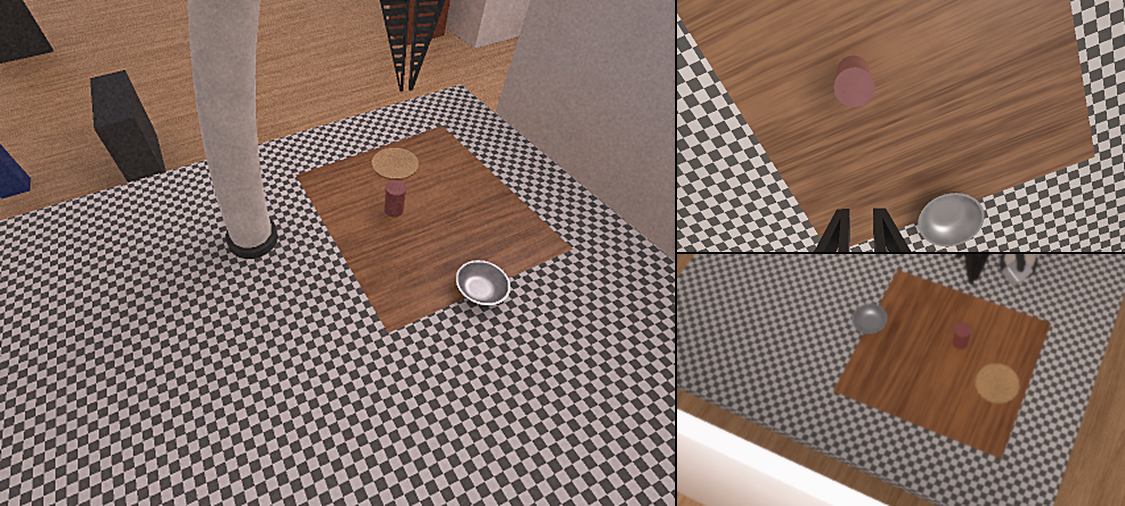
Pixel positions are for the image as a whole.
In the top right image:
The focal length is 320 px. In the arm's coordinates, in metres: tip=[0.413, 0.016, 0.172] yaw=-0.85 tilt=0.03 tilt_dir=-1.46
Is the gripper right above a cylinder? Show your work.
Cylinder: pixel (854, 81)
Where the gripper would land: (853, 84)
Offset right in the picture ≈ 0.001 m
Offset up in the picture ≈ 0.002 m
Picture right, in the arm's axes = (cos(yaw), sin(yaw)) = (cos(-0.85), sin(-0.85)) = (0.660, -0.751)
Picture up, in the arm's axes = (-sin(yaw), cos(yaw)) = (0.751, 0.660)
Move = offset right × picture right + offset up × picture up = 0.001 × (0.660, -0.751) + 0.002 × (0.751, 0.660) = (0.002, 0.001) m
New position = tip + move = (0.413, 0.016) + (0.002, 0.001) = (0.415, 0.017) m
Distance to move = √(0.002² + 0.001²) = 0.002 m
Lined up (within 0.02 m)? 0.002 < 0.02, so yes
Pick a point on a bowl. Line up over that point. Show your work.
Bowl: pixel (951, 219)
Where the gripper would land: (853, 84)
Offset right in the picture ≈ 0.123 m
Offset up in the picture ≈ -0.196 m
Picture right, in the arm's axes = (cos(yaw), sin(yaw)) = (cos(-0.85), sin(-0.85)) = (0.660, -0.751)
Picture up, in the arm's axes = (-sin(yaw), cos(yaw)) = (0.751, 0.660)
Move = offset right × picture right + offset up × picture up = 0.123 × (0.660, -0.751) + (-0.196) × (0.751, 0.660) = (-0.066, -0.222) m
New position = tip + move = (0.413, 0.016) + (-0.066, -0.222) = (0.347, -0.206) m
Distance to move = √((-0.066)² + (-0.222)²) = 0.232 m
Already lined up (within 0.02 m)? 0.232 ≥ 0.02, so no
